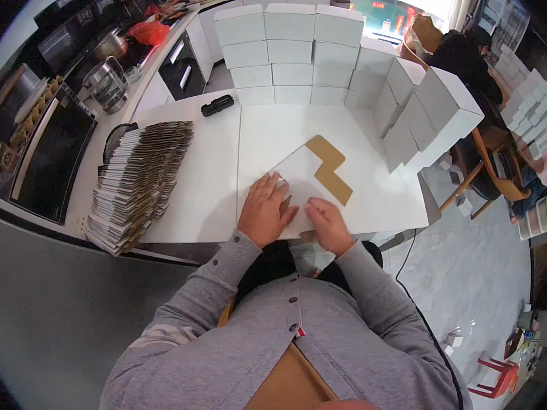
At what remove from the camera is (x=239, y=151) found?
0.580m

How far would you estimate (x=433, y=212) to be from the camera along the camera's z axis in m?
0.779

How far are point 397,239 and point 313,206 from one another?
0.682 meters

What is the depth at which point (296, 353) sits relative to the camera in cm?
23.5

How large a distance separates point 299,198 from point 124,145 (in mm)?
488

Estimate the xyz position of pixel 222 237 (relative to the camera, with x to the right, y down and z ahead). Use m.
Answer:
(-0.124, 0.080, 0.496)

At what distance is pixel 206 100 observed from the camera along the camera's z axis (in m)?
0.630

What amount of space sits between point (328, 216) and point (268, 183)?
176 mm

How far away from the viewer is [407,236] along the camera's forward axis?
78.9 cm

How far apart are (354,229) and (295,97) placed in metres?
0.456

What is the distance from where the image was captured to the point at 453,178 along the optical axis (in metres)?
1.464

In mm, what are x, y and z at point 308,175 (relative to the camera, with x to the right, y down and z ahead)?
(91, -78, 539)

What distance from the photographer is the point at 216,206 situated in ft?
1.739

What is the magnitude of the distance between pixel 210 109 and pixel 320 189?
1.444ft

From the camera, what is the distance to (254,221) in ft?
1.473

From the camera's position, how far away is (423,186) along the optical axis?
0.855m

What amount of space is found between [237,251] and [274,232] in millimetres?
95

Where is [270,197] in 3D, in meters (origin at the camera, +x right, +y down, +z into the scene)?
(-0.007, -0.017, 0.479)
